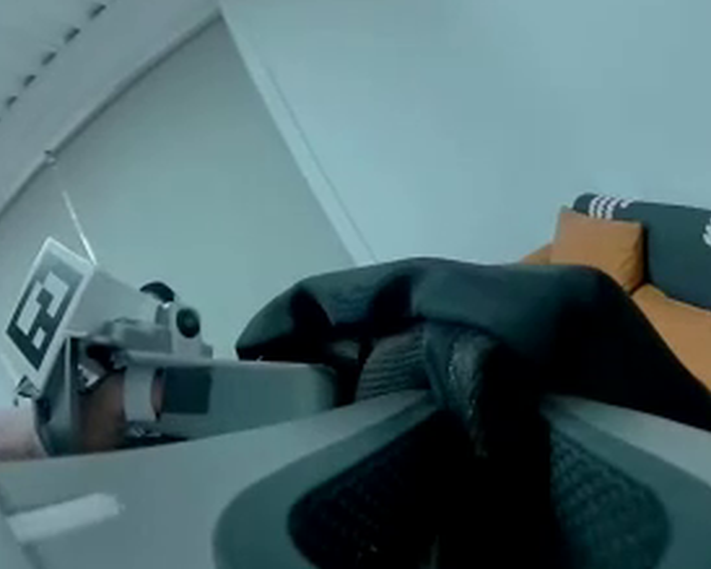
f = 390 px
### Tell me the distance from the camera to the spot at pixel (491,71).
1.32 m

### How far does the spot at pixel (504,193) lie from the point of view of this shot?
1.86 m

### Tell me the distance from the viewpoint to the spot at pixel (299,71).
1.94 m

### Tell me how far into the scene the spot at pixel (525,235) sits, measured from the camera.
1.89 m

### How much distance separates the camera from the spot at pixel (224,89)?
2.24 m

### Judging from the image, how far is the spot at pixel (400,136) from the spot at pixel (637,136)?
1.38 m

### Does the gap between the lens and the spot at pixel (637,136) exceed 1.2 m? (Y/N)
N

